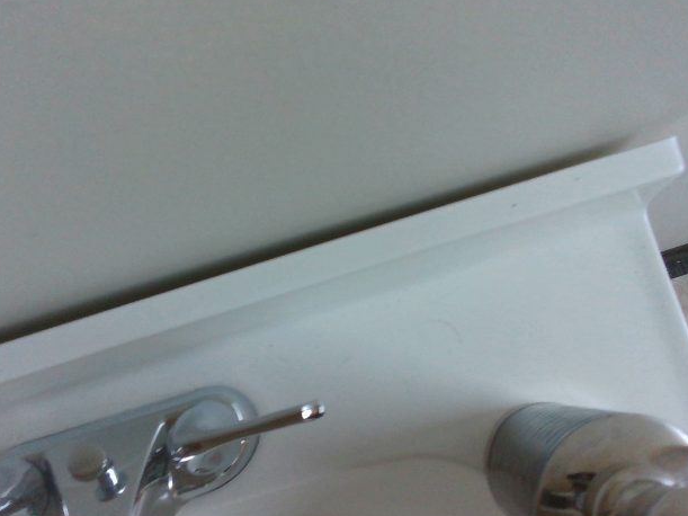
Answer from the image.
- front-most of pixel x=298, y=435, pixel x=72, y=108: pixel x=72, y=108
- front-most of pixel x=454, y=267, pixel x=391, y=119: pixel x=391, y=119
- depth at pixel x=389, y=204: 12.2 in
